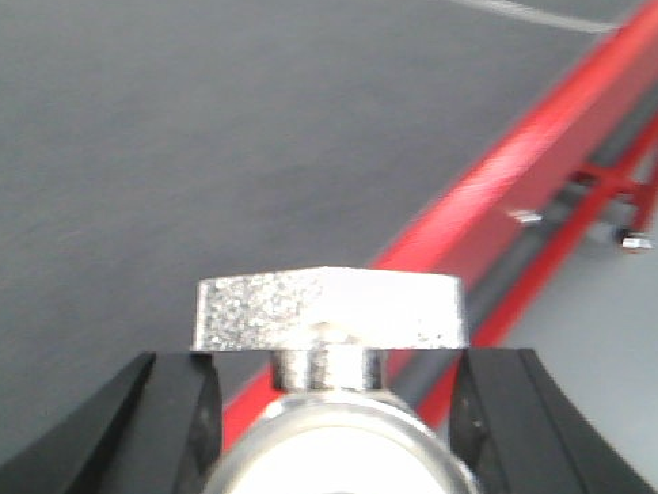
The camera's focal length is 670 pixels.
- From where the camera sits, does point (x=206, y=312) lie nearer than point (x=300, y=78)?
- Yes
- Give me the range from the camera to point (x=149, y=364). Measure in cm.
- ~11.1 cm
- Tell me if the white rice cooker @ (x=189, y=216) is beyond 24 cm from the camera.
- Not in this picture
